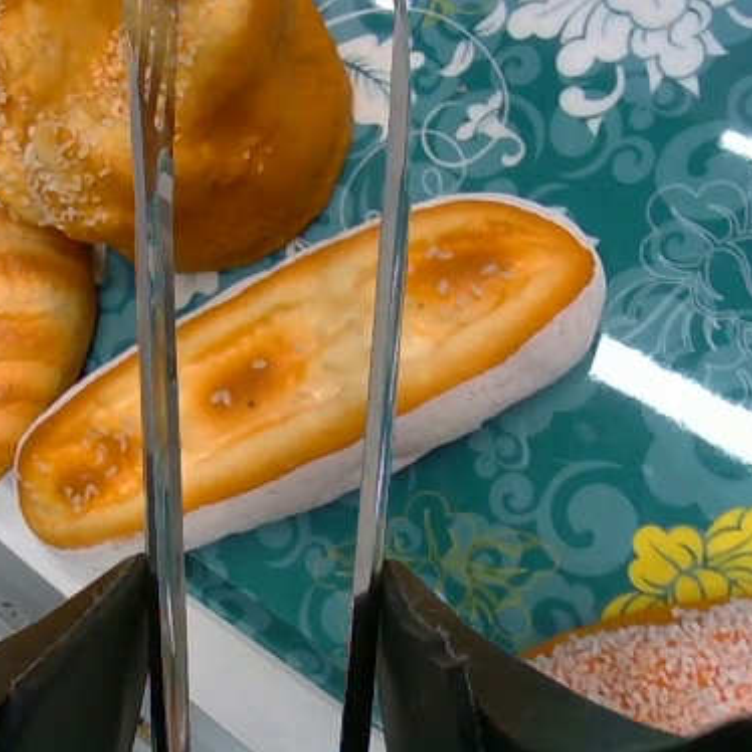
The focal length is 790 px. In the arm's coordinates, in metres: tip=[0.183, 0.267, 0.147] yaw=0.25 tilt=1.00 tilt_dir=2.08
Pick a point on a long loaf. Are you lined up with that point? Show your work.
Long loaf: pixel (276, 370)
Going straight down, the gripper lands at: (419, 563)
Error right in the image ≈ -0.031 m
Error up in the image ≈ 0.057 m
Image right, in the arm's axes = (cos(yaw), sin(yaw)) = (cos(0.25), sin(0.25)) = (0.969, 0.247)
Image up, in the arm's axes = (-sin(yaw), cos(yaw)) = (-0.247, 0.969)
Move = error right × image right + error up × image up = -0.031 × (0.969, 0.247) + 0.057 × (-0.247, 0.969) = (-0.044, 0.048) m
New position = tip + move = (0.183, 0.267) + (-0.044, 0.048) = (0.139, 0.315) m
Length of the move = √((-0.044)² + 0.048²) = 0.065 m
Lined up (within 0.02 m)? 0.065 ≥ 0.02, so no
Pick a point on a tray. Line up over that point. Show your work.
Tray: pixel (698, 240)
Going straight down, the gripper lands at: (419, 563)
Error right in the image ≈ 0.087 m
Error up in the image ≈ 0.099 m
Image right, in the arm's axes = (cos(yaw), sin(yaw)) = (cos(0.25), sin(0.25)) = (0.969, 0.247)
Image up, in the arm's axes = (-sin(yaw), cos(yaw)) = (-0.247, 0.969)
Move = error right × image right + error up × image up = 0.087 × (0.969, 0.247) + 0.099 × (-0.247, 0.969) = (0.060, 0.117) m
New position = tip + move = (0.183, 0.267) + (0.060, 0.117) = (0.243, 0.384) m
Length of the move = √(0.060² + 0.117²) = 0.131 m
Lined up to begin with (within 0.02 m)? 0.131 ≥ 0.02, so no
